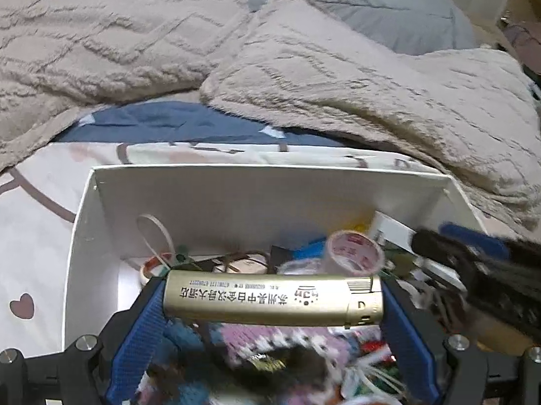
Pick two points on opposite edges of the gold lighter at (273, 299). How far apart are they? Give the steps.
Real span ≈ 1.8 cm
Opposite edges: (272, 325), (274, 275)
Span in the image = √((274 − 272)² + (325 − 275)²) = 50 px
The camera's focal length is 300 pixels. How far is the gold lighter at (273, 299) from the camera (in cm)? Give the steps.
Depth = focal length × real span ÷ span in the image = 300 × 1.8 ÷ 50 = 10.8 cm
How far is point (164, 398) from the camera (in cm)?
11.9
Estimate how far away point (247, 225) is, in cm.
24.2
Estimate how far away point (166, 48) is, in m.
0.393
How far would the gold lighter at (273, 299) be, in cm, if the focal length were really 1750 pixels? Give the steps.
Depth = focal length × real span ÷ span in the image = 1750 × 1.8 ÷ 50 = 63.0 cm
